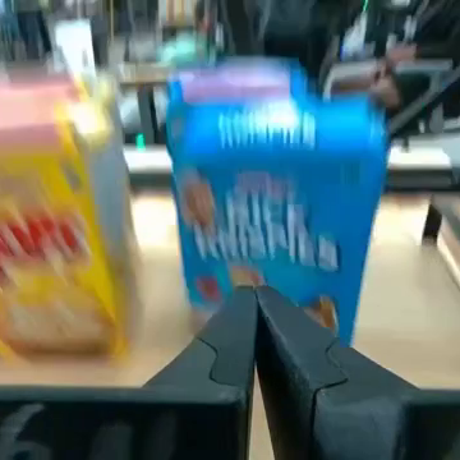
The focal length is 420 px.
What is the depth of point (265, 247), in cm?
16.0
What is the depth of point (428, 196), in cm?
65.5
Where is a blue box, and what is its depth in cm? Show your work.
Pixel: (275, 192)
Edges: (172, 173), (375, 214)
Span in pixels = sqrt((375 - 172)**2 + (214 - 173)**2) = 207 px
True span ~ 7.4 cm
Depth = focal length * true span / span in pixels = 420 * 7.4 / 207 = 15.0 cm
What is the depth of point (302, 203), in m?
0.146
